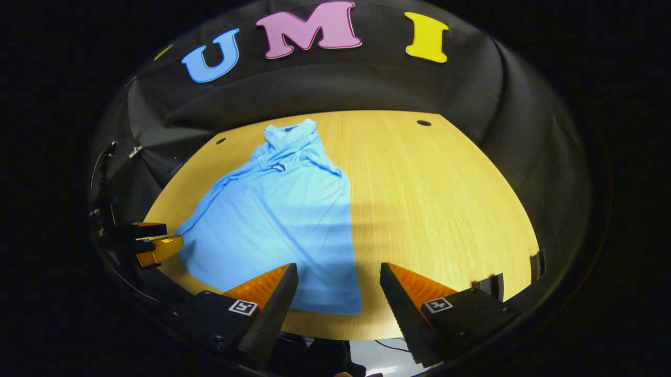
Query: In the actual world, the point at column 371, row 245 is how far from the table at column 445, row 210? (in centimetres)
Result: 14.1 cm
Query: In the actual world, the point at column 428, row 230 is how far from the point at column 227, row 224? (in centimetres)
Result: 33.7 cm
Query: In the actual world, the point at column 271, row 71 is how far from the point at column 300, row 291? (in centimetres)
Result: 73.4 cm
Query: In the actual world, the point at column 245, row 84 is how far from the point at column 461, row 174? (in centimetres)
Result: 80.0 cm
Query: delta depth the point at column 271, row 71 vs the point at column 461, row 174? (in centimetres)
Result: 15.3 cm
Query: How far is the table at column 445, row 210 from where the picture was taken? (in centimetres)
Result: 23.1 cm
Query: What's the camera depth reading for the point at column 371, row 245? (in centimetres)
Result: 21.1 cm
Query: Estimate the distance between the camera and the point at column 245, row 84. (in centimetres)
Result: 46.6 cm
